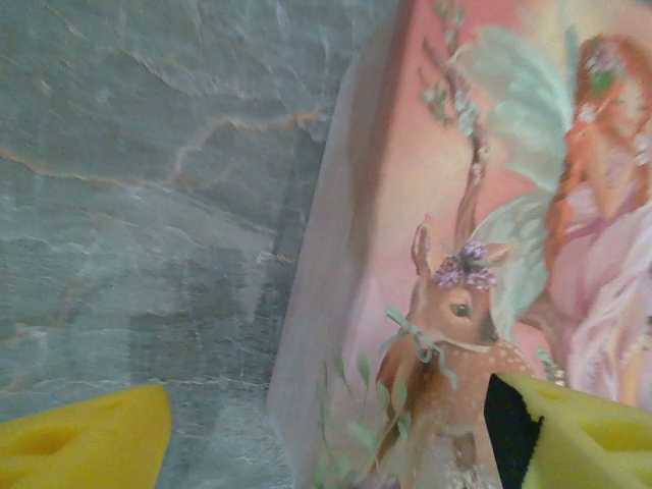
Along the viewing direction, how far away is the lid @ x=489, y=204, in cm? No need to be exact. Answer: approximately 11 cm
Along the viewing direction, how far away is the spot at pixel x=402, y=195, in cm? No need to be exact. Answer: approximately 10 cm
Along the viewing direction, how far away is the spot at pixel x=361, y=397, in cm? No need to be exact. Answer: approximately 10 cm
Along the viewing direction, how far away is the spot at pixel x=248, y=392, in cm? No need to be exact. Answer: approximately 17 cm
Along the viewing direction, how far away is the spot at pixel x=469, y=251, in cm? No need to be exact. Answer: approximately 11 cm
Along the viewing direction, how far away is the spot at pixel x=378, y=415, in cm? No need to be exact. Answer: approximately 10 cm
